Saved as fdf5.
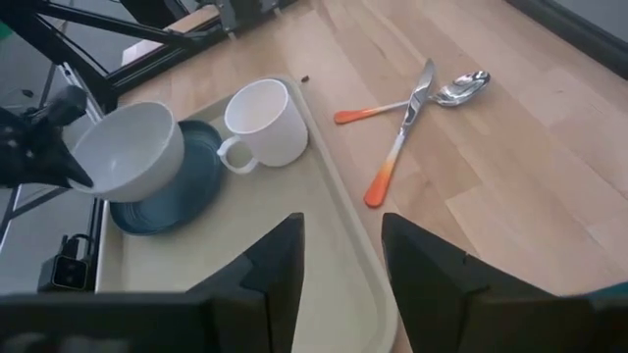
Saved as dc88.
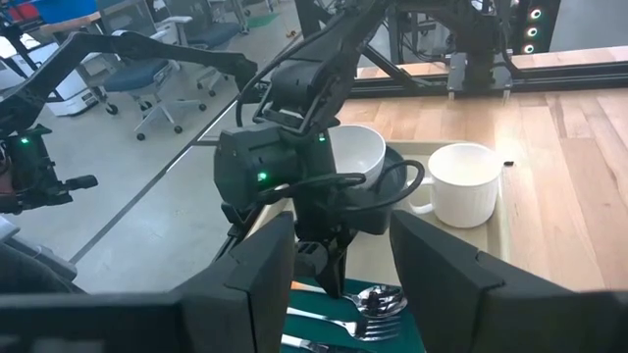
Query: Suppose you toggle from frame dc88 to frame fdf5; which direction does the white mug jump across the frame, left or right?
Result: left
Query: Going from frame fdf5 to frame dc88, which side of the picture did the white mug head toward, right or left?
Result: right
